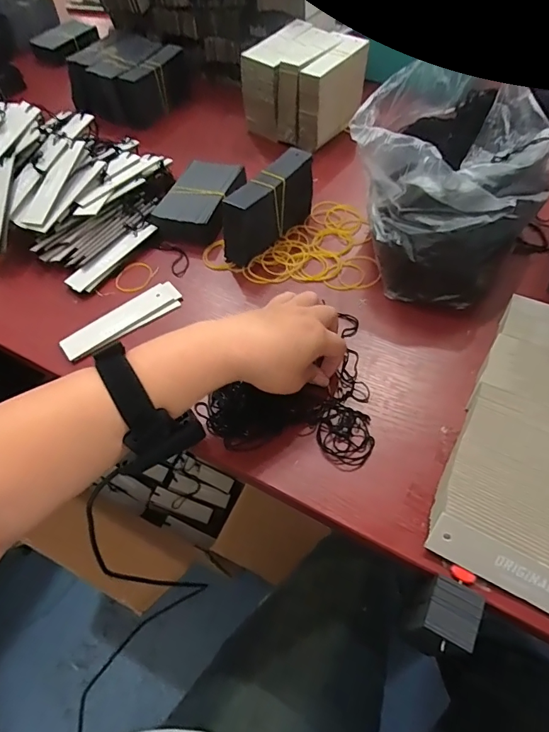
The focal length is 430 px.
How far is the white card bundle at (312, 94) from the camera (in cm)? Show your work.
Opposite edges: (304, 21), (304, 150)
Physical span ≈ 19.3 cm
Span in pixels = 150 − 21 = 129 px
Depth = focal length × physical span ÷ span in pixels = 430 × 19.3 ÷ 129 = 64.3 cm
